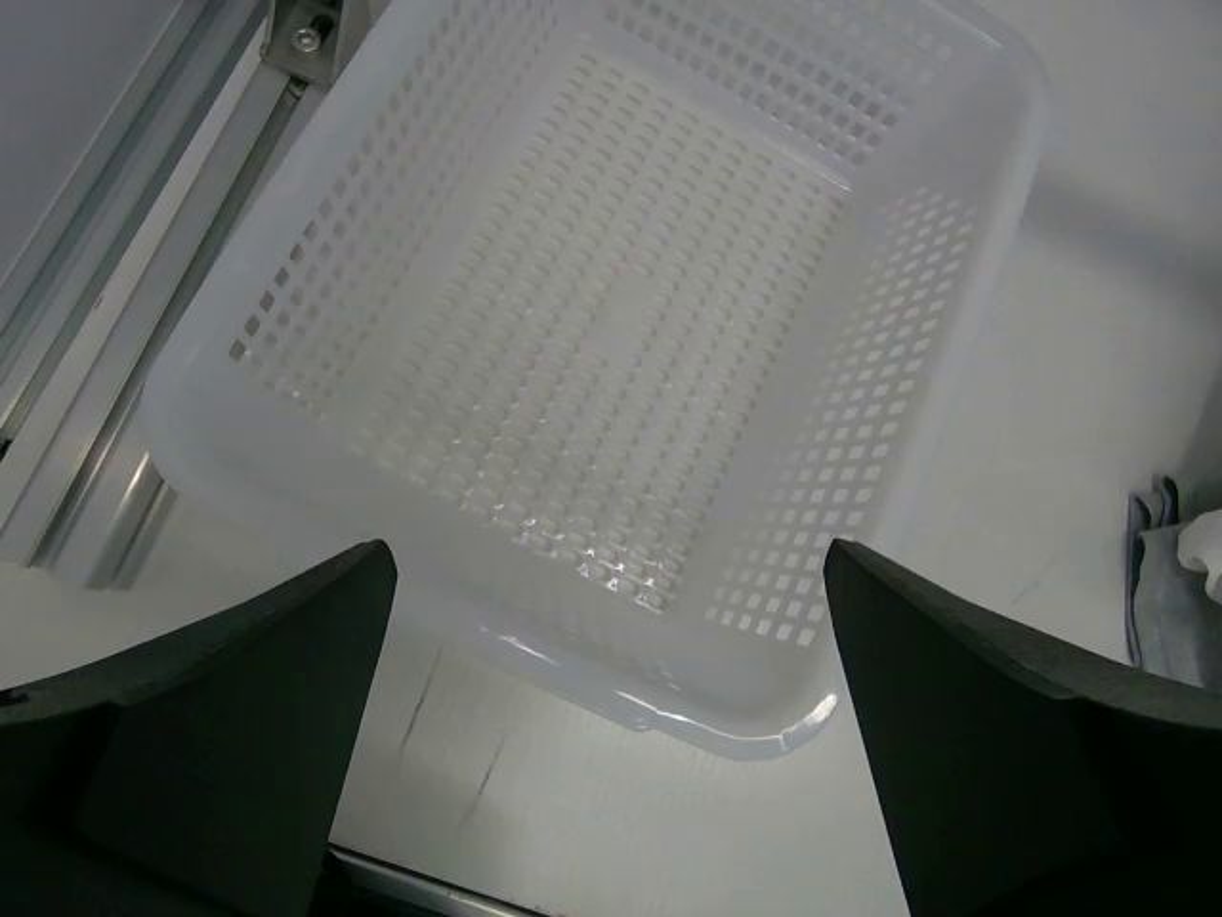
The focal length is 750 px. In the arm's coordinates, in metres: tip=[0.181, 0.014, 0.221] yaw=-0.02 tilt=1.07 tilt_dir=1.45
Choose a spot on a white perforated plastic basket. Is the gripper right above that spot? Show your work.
White perforated plastic basket: at (631, 669)
Spot straight below the gripper: (534, 583)
Error right in the picture ≈ 0.029 m
Error up in the picture ≈ -0.033 m
Picture right, in the arm's axes = (cos(yaw), sin(yaw)) = (cos(-0.02), sin(-0.02)) = (1.000, -0.020)
Picture up, in the arm's axes = (-sin(yaw), cos(yaw)) = (0.020, 1.000)
Move = error right * picture right + error up * picture up = 0.029 * (1.000, -0.020) + (-0.033) * (0.020, 1.000) = (0.028, -0.034) m
Goal = tip + move = (0.181, 0.014) + (0.028, -0.034) = (0.209, -0.020) m
Distance to move = sqrt(0.028^2 + (-0.034)^2) = 0.044 m
Lined up (within 0.02 m)? 0.044 >= 0.02, so no
